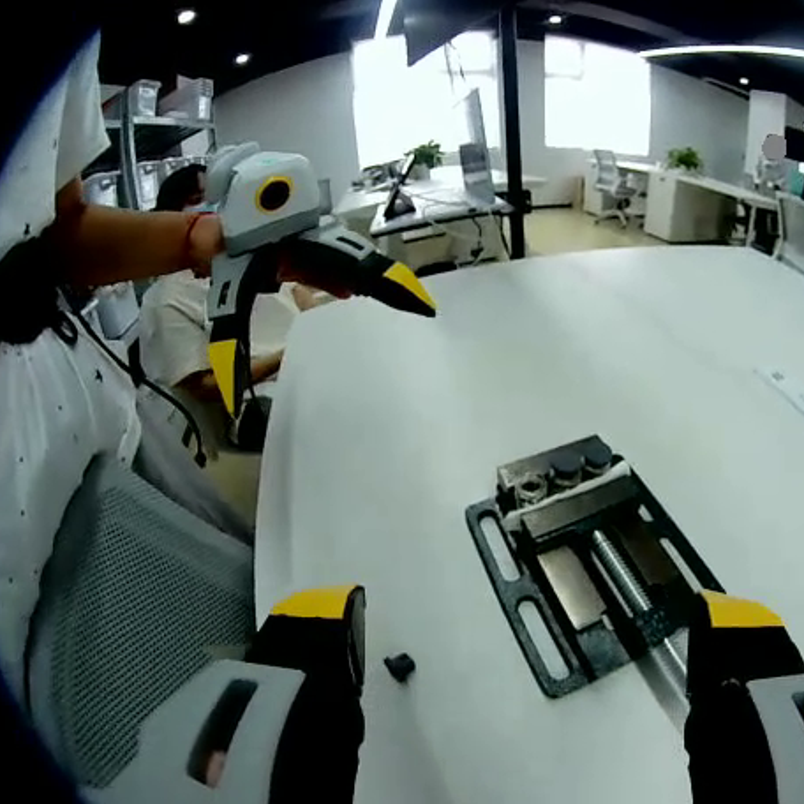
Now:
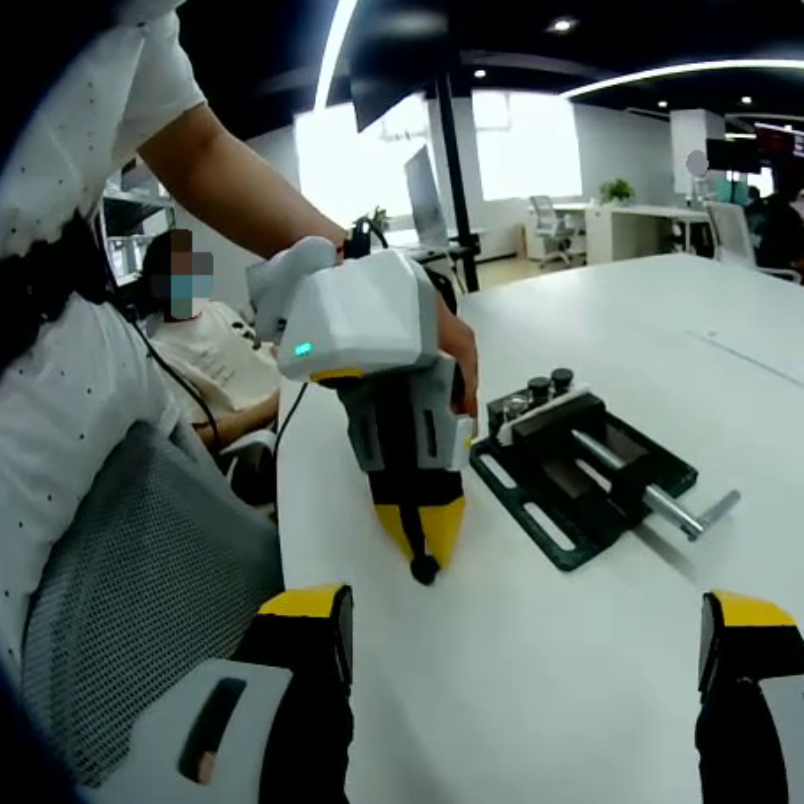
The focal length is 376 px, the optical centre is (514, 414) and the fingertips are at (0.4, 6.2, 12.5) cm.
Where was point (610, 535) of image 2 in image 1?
[608, 667]
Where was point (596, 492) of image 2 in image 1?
[603, 622]
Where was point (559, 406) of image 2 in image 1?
[586, 493]
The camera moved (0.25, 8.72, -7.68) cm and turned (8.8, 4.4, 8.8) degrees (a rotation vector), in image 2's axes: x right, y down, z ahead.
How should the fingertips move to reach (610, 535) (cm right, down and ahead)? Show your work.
Same point in image 1: (608, 667)
Lens distortion: too large to triangulate
Estimated depth ≈ 23.2 cm
Right of the camera ≈ 6.3 cm
Down from the camera ≈ 7.9 cm
Offset = (right, down, depth) - fingertips = (6.3, 7.9, 23.2) - (0.4, 6.2, 12.5) = (5.9, 1.7, 10.7) cm
Between the fingers? no
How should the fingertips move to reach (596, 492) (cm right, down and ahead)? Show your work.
Same point in image 1: (603, 622)
Lens distortion: too large to triangulate
Estimated depth ≈ 25.1 cm
Right of the camera ≈ 5.7 cm
Down from the camera ≈ 5.4 cm
Offset = (right, down, depth) - fingertips = (5.7, 5.4, 25.1) - (0.4, 6.2, 12.5) = (5.3, -0.8, 12.6) cm
Between the fingers? no
